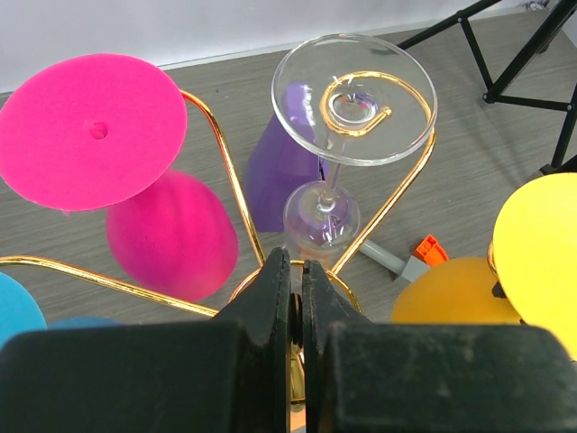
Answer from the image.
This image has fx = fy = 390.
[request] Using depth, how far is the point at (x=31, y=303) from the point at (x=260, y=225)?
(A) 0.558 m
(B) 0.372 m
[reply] (B) 0.372 m
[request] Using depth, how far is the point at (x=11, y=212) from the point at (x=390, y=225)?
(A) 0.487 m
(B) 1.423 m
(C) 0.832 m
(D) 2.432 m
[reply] (A) 0.487 m
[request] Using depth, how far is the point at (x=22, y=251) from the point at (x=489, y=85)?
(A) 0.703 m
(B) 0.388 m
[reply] (A) 0.703 m
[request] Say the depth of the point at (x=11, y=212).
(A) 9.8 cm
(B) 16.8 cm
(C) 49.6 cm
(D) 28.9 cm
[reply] (C) 49.6 cm
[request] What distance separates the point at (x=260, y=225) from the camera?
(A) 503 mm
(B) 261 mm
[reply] (A) 503 mm
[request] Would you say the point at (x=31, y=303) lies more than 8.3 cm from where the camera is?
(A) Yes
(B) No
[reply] (A) Yes
